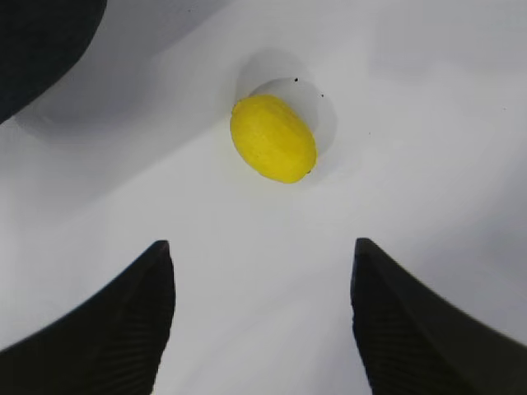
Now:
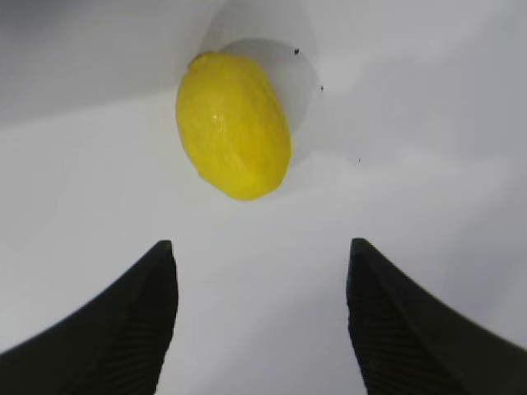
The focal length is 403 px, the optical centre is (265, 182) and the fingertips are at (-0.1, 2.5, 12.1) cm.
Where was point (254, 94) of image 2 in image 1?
[278, 113]
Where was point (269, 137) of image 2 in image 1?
[295, 135]
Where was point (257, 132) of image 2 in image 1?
[286, 135]
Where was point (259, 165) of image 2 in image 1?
[295, 156]
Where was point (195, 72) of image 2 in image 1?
[236, 114]
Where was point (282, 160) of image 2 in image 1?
[310, 150]
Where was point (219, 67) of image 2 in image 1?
[251, 105]
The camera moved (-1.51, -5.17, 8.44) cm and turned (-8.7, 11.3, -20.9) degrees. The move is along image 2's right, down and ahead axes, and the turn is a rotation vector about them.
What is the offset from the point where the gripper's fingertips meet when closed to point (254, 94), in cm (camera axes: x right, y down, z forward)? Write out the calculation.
Same point in image 1: (278, 113)
Lens distortion: small
With the camera's turn undone = (278, 113) rotated by (8.7, -11.3, 20.9) degrees = (235, 43)
Shift in y = 43 - 94 = -51 px
Pixels from centre = 43 - 182 = -139 px
Depth = (focal length * move down - pixels from centre * move ahead) / shift = (403 * (-5.17) - (-139) * 8.44) / (-51) = (-2083.51 - (-1173.16)) / (-51) = -910.35 / (-51) = 17.9 cm
Right of the camera = (x - centre x) * depth / focal length = (254 - 265) * 17.9 / 403 = -0.5 cm
Down from the camera = (y - centre y) * depth / focal length = (94 - 182) * 17.9 / 403 = -3.9 cm
Offset = (right, down, depth) - fingertips = (-0.5, -3.9, 17.9) - (-0.1, 2.5, 12.1) = (-0.4, -6.4, 5.8) cm
Would the fingertips close on that exact spot? no
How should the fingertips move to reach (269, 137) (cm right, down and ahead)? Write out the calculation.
Same point in image 1: (295, 135)
Lens distortion: small
With the camera's turn undone = (295, 135) rotated by (8.7, -11.3, 20.9) degrees = (243, 72)
Shift in y = 72 - 137 = -65 px
Pixels from centre = 72 - 182 = -110 px
Depth = (focal length * move down - pixels from centre * move ahead) / shift = (403 * (-5.17) - (-110) * 8.44) / (-65) = (-2083.51 - (-928.4)) / (-65) = -1155.11 / (-65) = 17.8 cm
Right of the camera = (x - centre x) * depth / focal length = (269 - 265) * 17.8 / 403 = 0.2 cm
Down from the camera = (y - centre y) * depth / focal length = (137 - 182) * 17.8 / 403 = -2.0 cm
Offset = (right, down, depth) - fingertips = (0.2, -2.0, 17.8) - (-0.1, 2.5, 12.1) = (0.3, -4.5, 5.7) cm
Would the fingertips close on that exact spot? no
